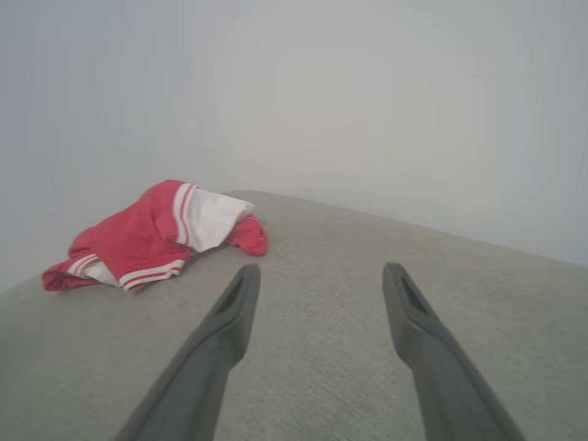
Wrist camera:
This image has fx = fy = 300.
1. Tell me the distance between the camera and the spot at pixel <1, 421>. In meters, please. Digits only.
0.242
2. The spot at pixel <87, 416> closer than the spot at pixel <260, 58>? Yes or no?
Yes
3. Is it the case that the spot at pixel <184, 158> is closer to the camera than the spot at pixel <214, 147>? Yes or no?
No
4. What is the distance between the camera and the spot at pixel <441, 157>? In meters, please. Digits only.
0.489
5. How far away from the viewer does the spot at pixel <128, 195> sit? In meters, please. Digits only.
0.959
